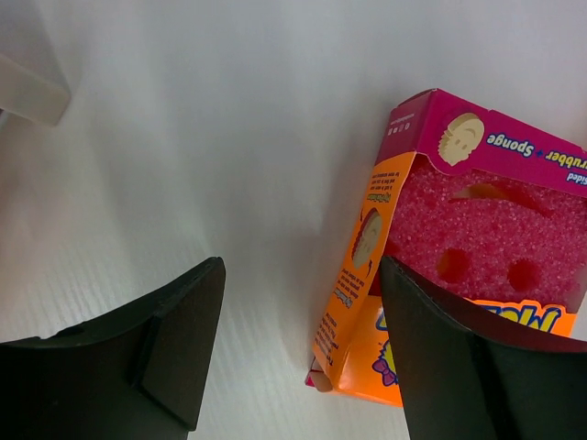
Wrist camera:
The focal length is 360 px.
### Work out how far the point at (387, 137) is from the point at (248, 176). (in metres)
about 0.070 m

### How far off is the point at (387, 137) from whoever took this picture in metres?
about 0.173 m

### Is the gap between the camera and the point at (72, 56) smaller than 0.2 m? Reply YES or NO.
YES

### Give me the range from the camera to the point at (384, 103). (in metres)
about 0.182 m

